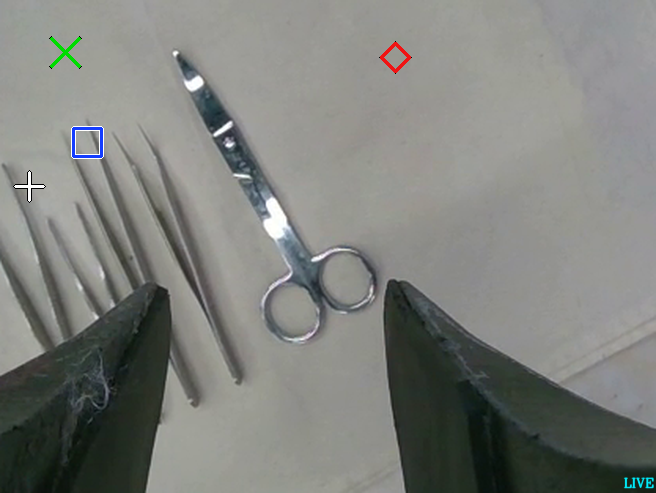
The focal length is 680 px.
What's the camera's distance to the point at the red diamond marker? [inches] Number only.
11.4

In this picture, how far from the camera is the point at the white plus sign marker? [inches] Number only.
11.7

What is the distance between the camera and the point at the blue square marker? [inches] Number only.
11.6

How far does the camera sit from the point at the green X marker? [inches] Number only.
11.6

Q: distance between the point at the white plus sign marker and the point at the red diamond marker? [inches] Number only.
6.8

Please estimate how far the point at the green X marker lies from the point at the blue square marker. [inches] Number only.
1.6

